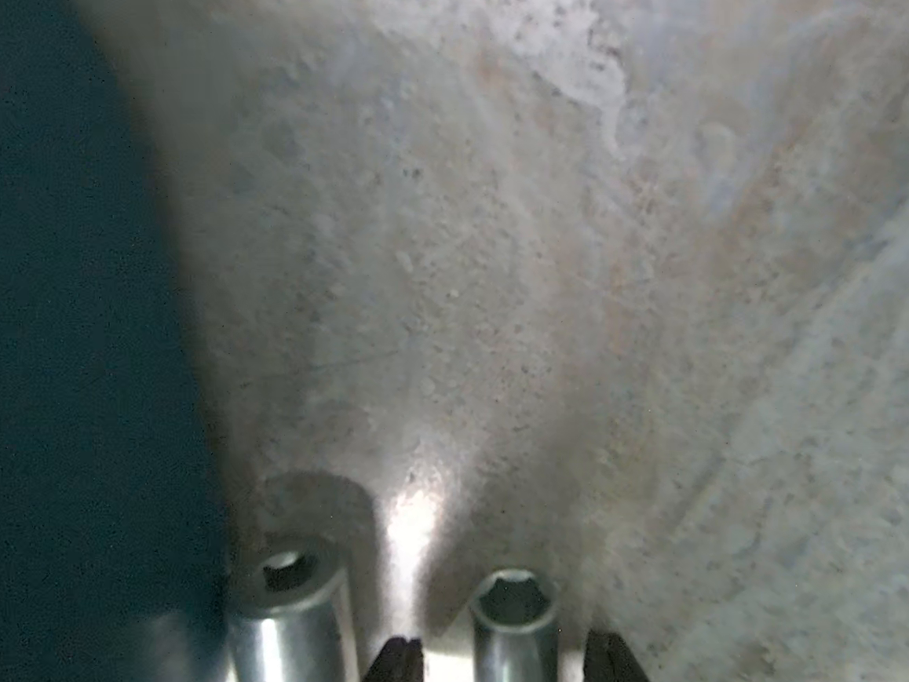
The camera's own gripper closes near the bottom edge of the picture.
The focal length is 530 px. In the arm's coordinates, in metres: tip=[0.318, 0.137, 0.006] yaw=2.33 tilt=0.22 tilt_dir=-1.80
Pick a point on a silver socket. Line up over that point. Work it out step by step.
Silver socket: pixel (515, 645)
Going straight down, the gripper lands at: (496, 664)
Error right in the picture ≈ 0.004 m
Error up in the picture ≈ 0.014 m
Picture right, in the arm's axes = (cos(yaw), sin(yaw)) = (cos(2.33), sin(2.33)) = (-0.688, 0.725)
Picture up, in the arm's axes = (-sin(yaw), cos(yaw)) = (-0.725, -0.688)
Move = error right · picture right + error up · picture up = 0.004 · (-0.688, 0.725) + 0.014 · (-0.725, -0.688) = (-0.013, -0.007) m
Target = tip + move = (0.318, 0.137) + (-0.013, -0.007) = (0.305, 0.130) m
Distance to move = √((-0.013)² + (-0.007)²) = 0.015 m
Lined up before the move (within 0.02 m)? 0.015 < 0.02, so yes
